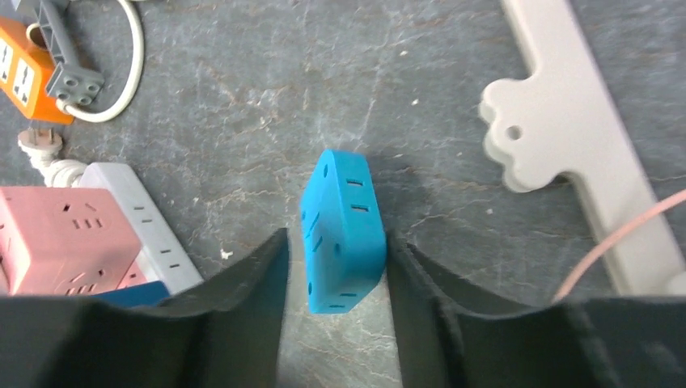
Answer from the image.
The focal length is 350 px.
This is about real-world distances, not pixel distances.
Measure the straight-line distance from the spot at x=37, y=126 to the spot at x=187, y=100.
Roughly 23.7 cm.
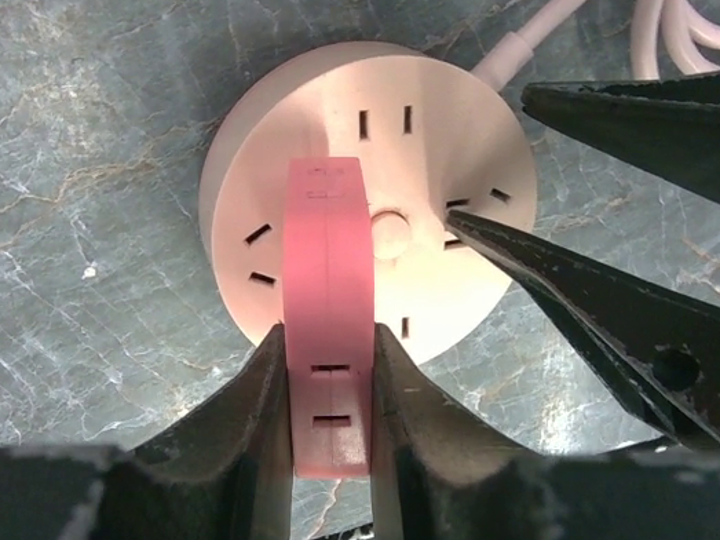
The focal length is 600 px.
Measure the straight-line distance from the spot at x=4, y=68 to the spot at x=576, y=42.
Roughly 17.1 cm.
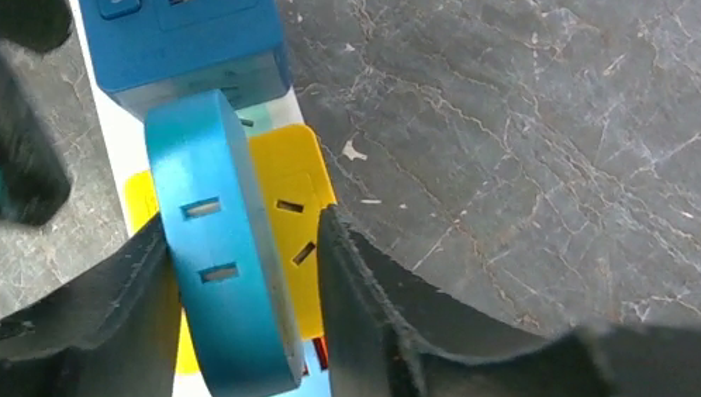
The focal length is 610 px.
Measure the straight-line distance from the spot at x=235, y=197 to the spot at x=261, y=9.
Roughly 8.3 cm.
